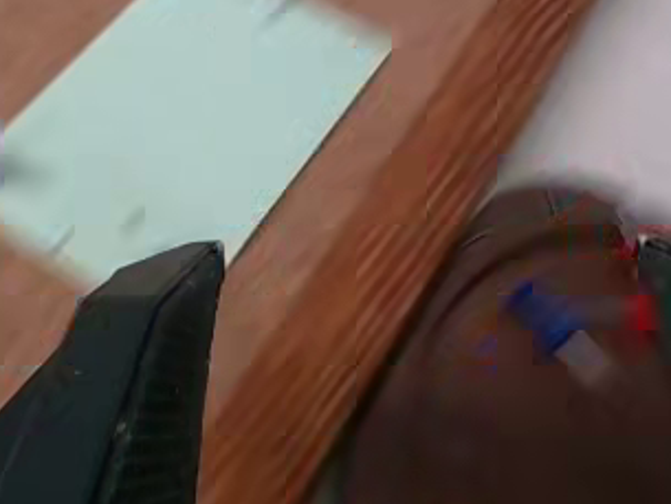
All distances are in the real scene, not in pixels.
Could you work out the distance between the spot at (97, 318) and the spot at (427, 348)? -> 8.1 cm
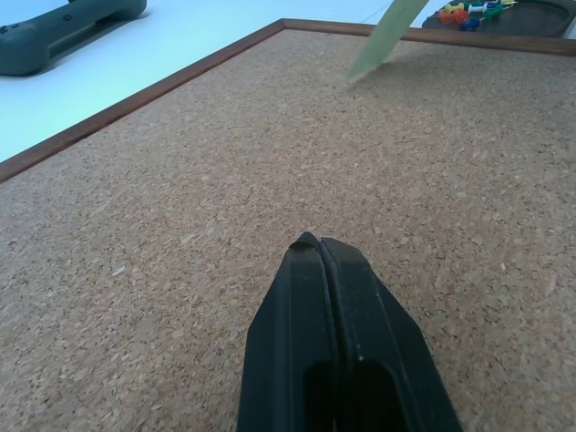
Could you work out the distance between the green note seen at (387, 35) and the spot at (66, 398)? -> 21.9 cm
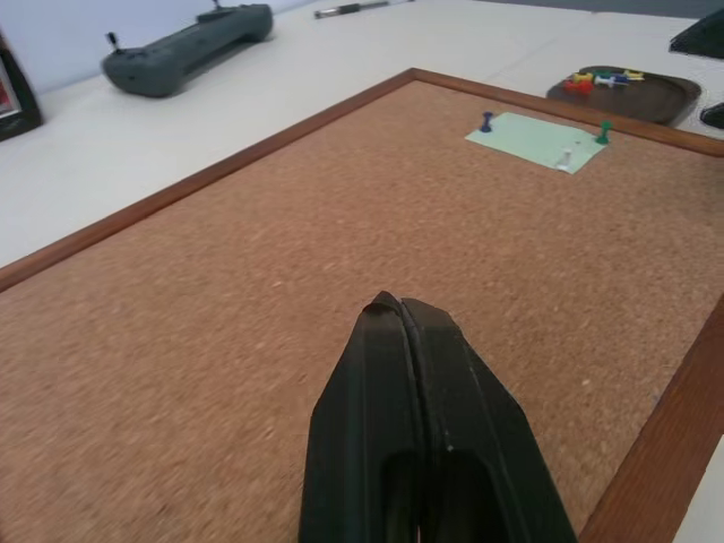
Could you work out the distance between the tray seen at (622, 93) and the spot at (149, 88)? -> 41.4 cm
